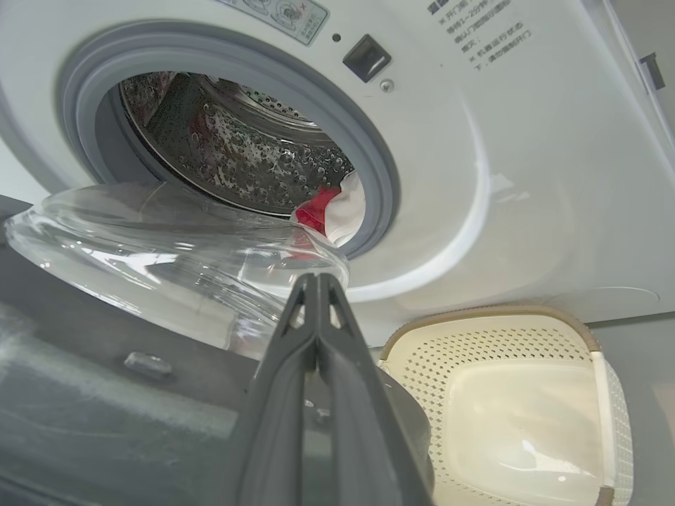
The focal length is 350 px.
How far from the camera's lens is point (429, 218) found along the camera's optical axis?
32.9cm

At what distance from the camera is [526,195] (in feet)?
0.888

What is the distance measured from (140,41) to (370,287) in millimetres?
329

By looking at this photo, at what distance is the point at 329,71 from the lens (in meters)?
0.231

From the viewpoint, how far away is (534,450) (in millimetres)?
410

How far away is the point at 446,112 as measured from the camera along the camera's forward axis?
0.794ft

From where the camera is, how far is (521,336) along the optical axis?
0.412m

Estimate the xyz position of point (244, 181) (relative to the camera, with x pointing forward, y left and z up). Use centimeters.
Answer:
(49.2, 13.3, 10.2)

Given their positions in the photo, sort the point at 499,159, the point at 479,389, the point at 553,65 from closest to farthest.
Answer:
1. the point at 553,65
2. the point at 499,159
3. the point at 479,389

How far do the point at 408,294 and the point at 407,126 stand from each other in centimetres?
23.2

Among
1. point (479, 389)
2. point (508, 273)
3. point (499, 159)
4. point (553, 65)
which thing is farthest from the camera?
point (479, 389)

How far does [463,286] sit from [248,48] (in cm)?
30.7

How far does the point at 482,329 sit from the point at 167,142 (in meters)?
0.449

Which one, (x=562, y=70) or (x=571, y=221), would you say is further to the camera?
(x=571, y=221)

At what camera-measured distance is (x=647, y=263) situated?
305mm

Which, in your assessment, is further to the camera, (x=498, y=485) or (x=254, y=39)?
(x=498, y=485)

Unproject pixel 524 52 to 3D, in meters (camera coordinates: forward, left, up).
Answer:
(0.192, -0.096, 0.103)

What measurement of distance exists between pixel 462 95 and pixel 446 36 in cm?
3.8

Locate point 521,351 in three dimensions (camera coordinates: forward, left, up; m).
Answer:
(0.435, -0.225, -0.121)

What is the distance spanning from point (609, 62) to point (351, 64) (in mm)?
136

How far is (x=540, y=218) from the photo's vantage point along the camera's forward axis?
0.940 ft

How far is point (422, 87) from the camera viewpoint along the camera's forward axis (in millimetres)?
231

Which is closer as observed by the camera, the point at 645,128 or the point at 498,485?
the point at 645,128
